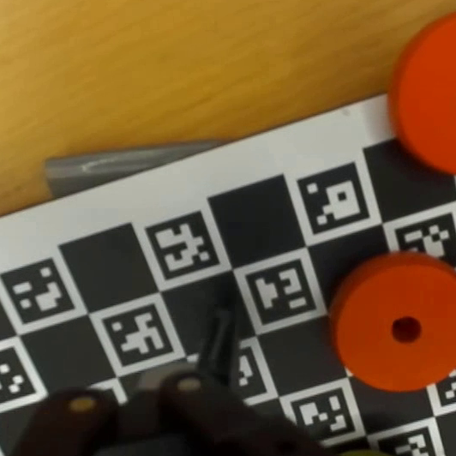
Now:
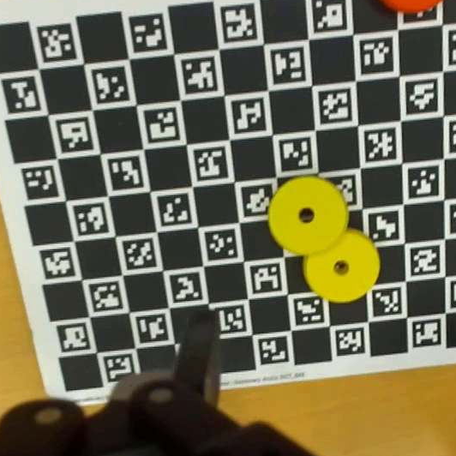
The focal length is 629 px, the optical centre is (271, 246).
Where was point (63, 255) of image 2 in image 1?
out of view
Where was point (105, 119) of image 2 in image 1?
[6, 426]
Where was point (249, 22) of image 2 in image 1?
[200, 241]
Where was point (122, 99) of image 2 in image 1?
[23, 393]
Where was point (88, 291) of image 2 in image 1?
out of view
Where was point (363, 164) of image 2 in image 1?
[438, 409]
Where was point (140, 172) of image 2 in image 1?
out of view
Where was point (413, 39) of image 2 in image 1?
out of view
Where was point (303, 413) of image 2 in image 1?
out of view
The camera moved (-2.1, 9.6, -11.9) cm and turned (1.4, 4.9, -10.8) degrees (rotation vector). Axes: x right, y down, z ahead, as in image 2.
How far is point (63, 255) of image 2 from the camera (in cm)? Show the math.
Match in image 1: out of view, so can't triangulate
Depth ≈ 30.5 cm
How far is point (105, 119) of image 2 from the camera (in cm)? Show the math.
Match in image 1: (6, 426)
Lens distortion: small
With the camera's turn undone = (6, 426) rotated by (-1.4, -4.9, 10.8) degrees = (-94, 390)
Parallax in y = 390 − 119 = 271 px
Pixels from centre = 390 − 246 = 144 px
Depth = (focal length × move down − pixels from centre × move ahead) ÷ parallax = (629 × 9.6 − 144 × (-11.9)) ÷ 271 = (6038.4 − (-1713.6)) ÷ 271 = 7752 ÷ 271 = 28.6 cm
